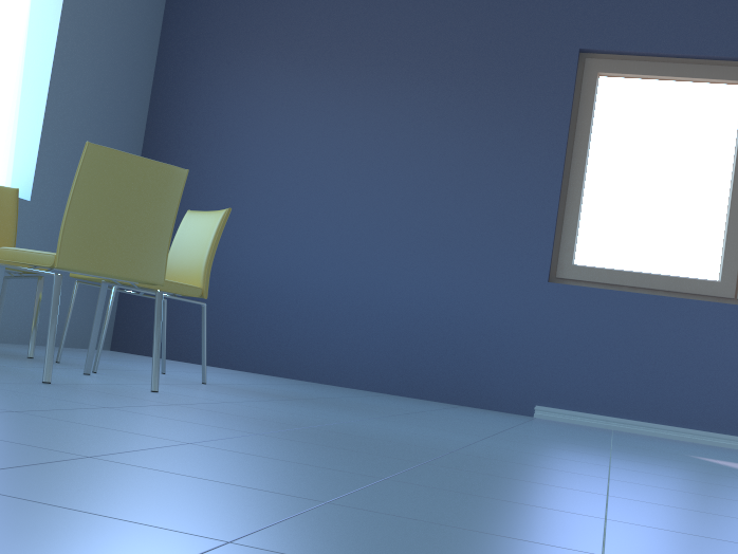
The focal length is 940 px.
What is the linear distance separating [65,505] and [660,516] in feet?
3.63

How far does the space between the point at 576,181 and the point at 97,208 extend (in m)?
2.96

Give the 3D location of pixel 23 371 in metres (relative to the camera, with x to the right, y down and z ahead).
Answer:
(-1.10, 0.30, 2.97)

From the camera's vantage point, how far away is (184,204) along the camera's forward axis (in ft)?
18.1

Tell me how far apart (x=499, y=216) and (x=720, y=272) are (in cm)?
116

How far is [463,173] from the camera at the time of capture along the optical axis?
5.12m

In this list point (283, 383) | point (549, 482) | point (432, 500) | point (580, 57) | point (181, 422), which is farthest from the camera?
point (580, 57)

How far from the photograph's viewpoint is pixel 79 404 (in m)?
2.21

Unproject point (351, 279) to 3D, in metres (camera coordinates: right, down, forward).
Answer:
(-0.10, 0.02, 5.21)

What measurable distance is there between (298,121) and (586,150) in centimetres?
162

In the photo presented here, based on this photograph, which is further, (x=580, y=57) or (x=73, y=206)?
(x=580, y=57)

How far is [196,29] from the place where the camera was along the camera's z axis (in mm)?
5637

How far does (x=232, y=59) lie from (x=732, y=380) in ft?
10.8

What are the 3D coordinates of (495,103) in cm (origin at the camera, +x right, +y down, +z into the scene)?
(69, -94, 512)

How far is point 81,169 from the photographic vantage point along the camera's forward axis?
8.88 feet

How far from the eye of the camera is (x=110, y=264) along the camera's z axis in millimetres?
2792

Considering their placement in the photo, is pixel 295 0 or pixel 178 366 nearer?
pixel 178 366

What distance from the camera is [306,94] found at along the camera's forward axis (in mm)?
5408

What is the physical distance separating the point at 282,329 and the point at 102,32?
6.18 ft

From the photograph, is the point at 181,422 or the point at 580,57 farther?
the point at 580,57

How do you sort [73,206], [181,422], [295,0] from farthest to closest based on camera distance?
[295,0] > [73,206] > [181,422]

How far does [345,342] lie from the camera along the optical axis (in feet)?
17.0

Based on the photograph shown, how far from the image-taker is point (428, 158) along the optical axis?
5.18 metres
